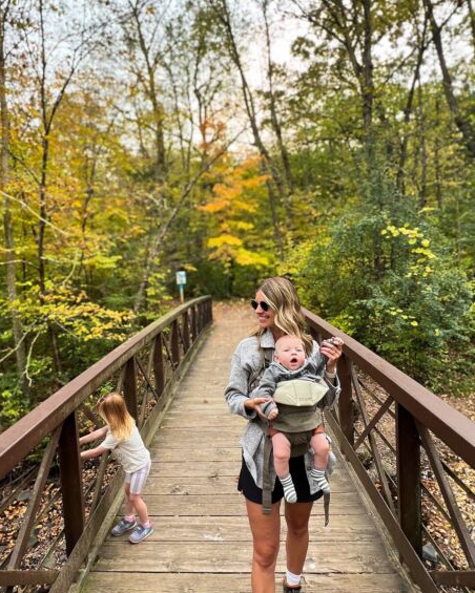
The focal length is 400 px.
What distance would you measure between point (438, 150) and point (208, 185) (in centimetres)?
918

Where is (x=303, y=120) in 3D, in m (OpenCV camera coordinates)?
(2.03, -5.55, 12.72)

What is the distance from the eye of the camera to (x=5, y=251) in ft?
18.1

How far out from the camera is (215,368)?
23.7 ft

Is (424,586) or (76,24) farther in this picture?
(76,24)

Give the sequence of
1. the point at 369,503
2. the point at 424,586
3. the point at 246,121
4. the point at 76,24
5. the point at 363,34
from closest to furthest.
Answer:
the point at 424,586 → the point at 369,503 → the point at 76,24 → the point at 363,34 → the point at 246,121

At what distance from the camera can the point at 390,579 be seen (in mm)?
2259

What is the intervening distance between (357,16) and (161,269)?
30.0 ft

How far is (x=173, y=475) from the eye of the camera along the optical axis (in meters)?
3.48

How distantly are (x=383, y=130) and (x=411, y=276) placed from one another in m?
3.43

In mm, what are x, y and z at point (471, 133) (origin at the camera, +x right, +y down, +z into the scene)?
(6632, -4644, 11823)

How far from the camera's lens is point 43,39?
6144 mm

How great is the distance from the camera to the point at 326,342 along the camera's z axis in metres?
1.76

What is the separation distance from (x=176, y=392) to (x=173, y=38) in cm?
1197

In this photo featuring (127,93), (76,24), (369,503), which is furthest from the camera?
(127,93)

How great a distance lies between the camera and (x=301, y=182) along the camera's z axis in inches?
705

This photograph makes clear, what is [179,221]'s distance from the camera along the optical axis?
15526 millimetres

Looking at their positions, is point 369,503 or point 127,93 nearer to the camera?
point 369,503

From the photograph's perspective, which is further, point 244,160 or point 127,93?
point 244,160

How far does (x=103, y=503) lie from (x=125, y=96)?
11423 mm

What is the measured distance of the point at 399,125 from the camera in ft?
29.8

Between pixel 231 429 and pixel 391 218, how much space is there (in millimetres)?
4680

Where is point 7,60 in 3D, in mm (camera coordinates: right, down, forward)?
(-3613, -3708, 6070)
